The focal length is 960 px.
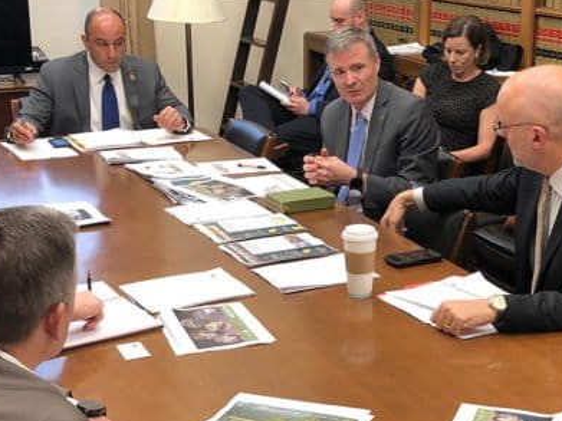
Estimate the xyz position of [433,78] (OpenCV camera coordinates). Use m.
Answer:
(0.78, -0.67, 4.88)

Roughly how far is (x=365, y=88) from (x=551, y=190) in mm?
1132

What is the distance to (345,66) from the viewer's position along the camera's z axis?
3.49 metres

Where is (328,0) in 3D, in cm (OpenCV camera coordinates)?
(33, -146, 674)

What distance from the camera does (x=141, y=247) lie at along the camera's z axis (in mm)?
2687

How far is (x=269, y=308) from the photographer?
2.24 metres

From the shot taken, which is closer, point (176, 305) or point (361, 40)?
point (176, 305)

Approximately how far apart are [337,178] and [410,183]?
26cm

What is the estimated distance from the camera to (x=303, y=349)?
79.1 inches

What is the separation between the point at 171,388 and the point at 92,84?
2.76 meters

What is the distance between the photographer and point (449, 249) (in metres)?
2.98

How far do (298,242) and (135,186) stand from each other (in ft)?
2.90

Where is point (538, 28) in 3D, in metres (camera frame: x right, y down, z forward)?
(1.36, -0.96, 5.04)

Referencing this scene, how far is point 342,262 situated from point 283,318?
0.39m

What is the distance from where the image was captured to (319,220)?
9.55 ft

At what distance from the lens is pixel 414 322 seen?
214cm

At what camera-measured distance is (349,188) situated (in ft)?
11.5

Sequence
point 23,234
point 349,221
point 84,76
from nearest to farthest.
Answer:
1. point 23,234
2. point 349,221
3. point 84,76

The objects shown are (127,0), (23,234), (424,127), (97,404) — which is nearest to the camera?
(23,234)

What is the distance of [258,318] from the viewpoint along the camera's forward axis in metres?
2.18

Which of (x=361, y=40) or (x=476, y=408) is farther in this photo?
(x=361, y=40)

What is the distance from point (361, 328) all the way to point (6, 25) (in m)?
4.12

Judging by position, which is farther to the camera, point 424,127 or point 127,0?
point 127,0
